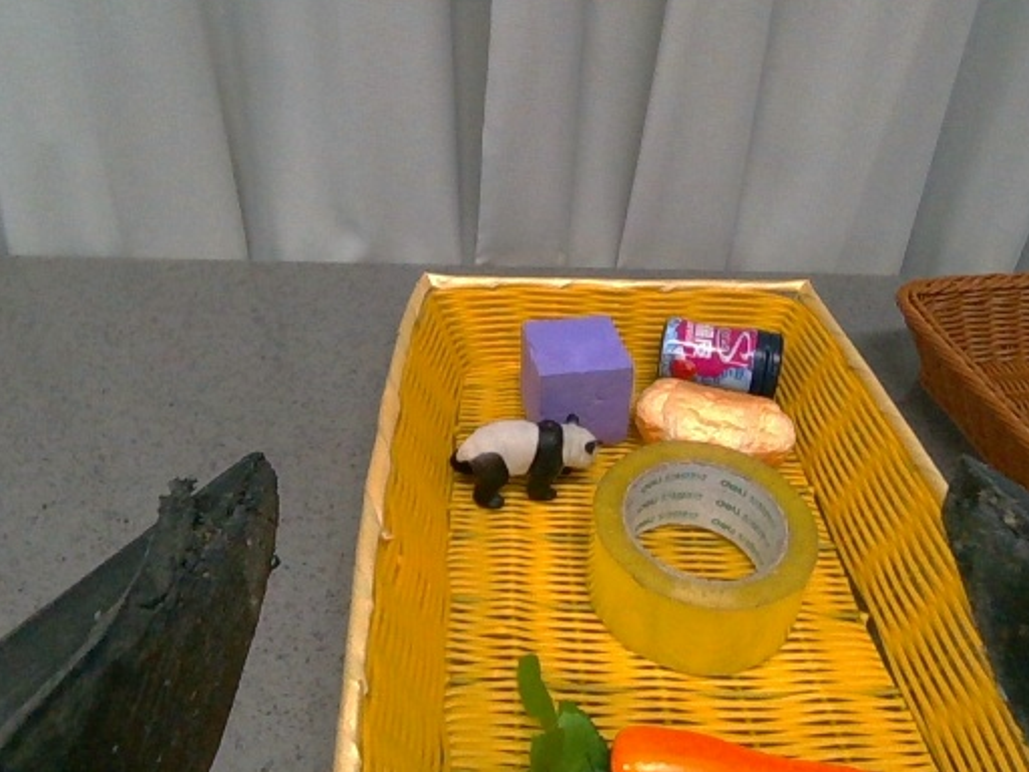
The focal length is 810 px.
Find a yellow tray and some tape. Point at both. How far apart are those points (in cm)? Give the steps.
Yellow tray: at (881, 684), depth: about 38.0 cm
Tape: at (702, 626), depth: about 35.9 cm
Offset across the image: about 9.7 cm
Depth offset = 38.0 - 35.9 = 2.1 cm
Straight-line distance = sqrt(offset across the image^2 + depth offset^2) = sqrt(9.7^2 + 2.1^2) = 9.9 cm
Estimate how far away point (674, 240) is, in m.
0.703
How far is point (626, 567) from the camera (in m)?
0.370
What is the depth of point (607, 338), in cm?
49.8
